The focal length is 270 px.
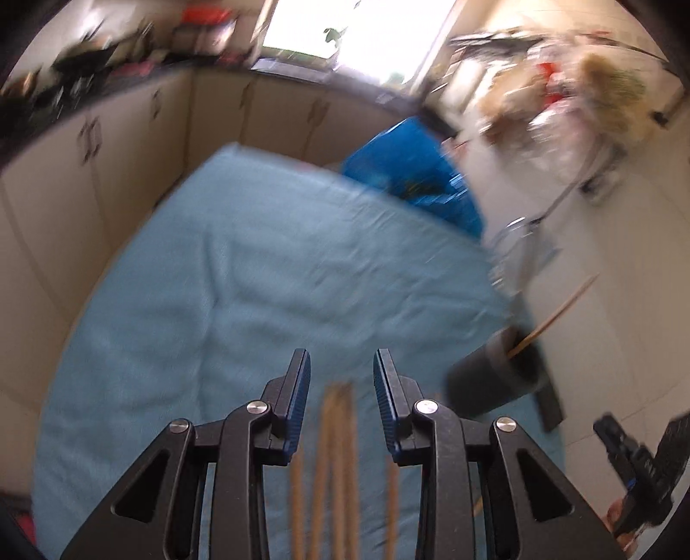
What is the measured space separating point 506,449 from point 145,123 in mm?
1357

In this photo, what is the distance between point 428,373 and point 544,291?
50.9 centimetres

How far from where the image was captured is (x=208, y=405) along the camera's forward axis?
0.611 ft

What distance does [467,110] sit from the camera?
3.494ft

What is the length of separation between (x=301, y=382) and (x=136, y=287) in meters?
0.23

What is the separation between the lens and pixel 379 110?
1.10 metres

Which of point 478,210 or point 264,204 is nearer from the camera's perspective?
point 264,204

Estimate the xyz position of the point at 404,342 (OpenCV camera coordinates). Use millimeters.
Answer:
(74, 65, 306)

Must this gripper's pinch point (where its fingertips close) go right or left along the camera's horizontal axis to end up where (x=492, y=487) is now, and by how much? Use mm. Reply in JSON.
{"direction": "right", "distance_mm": 42}

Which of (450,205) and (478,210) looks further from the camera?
(478,210)

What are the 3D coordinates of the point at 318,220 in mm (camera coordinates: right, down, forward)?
(-36, -102, 387)

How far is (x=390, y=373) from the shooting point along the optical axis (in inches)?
3.89

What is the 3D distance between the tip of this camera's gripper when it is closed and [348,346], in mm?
147

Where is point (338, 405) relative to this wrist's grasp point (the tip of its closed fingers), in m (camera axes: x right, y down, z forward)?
(-0.004, 0.074, 0.098)

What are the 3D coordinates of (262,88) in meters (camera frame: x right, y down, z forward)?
(-0.402, -0.998, 1.003)

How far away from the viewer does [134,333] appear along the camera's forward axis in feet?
0.62

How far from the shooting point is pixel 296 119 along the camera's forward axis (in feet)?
3.74

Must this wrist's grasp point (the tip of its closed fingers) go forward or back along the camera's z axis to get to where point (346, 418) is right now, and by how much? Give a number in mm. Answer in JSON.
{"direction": "forward", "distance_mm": 93}

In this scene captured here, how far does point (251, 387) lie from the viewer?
21.2 centimetres

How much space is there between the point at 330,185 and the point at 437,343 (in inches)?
13.00

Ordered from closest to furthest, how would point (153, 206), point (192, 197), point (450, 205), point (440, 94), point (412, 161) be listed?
1. point (192, 197)
2. point (450, 205)
3. point (412, 161)
4. point (153, 206)
5. point (440, 94)

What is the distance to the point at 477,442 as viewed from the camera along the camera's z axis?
62 millimetres

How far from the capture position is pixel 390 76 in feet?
4.50

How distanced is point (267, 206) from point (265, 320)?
18.9 centimetres

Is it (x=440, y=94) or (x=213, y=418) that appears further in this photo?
(x=440, y=94)

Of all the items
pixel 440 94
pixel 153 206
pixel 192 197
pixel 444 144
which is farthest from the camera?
pixel 440 94

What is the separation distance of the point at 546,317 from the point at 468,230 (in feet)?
1.06
